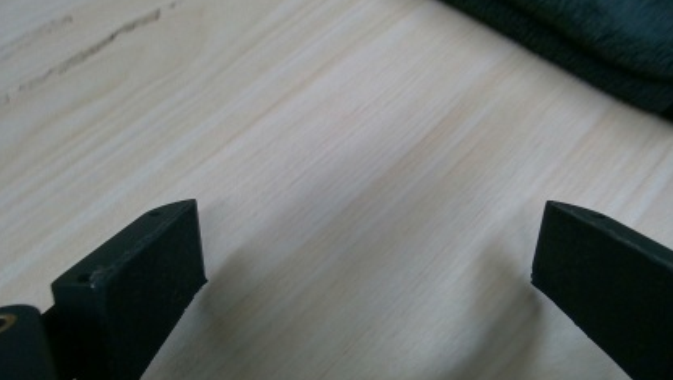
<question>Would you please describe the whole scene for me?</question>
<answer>Two black gripper jaws reach in from the lower left and right edges, held apart with nothing between them. Below them is a pale surface with a diagonal wood grain and a darker crack-like mark at the upper left. A dark green, fuzzy piece of fabric lies in the upper right corner.</answer>
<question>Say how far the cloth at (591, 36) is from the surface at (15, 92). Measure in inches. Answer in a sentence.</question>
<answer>Measured point to point, the cloth at (591, 36) and the surface at (15, 92) are 8.5 in apart.</answer>
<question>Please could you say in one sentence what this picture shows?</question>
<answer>It shows an open black gripper over a pale wood-grain surface, with part of a dark green cloth at the upper right.</answer>
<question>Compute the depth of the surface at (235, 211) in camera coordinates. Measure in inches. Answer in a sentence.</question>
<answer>The distance from the camera to the surface at (235, 211) is 4.5 in.</answer>
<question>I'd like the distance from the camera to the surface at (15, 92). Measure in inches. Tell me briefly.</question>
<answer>The scene depth at the surface at (15, 92) is 5.3 in.</answer>
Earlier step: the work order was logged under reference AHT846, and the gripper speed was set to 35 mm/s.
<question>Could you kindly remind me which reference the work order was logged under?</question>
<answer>The work order was logged under reference AHT846.</answer>
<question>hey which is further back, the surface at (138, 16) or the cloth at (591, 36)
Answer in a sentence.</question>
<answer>Of the surface at (138, 16) and the cloth at (591, 36), the more distant from the viewpoint is the surface at (138, 16).</answer>
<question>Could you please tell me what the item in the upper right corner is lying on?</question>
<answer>A light wood-grain surface.</answer>
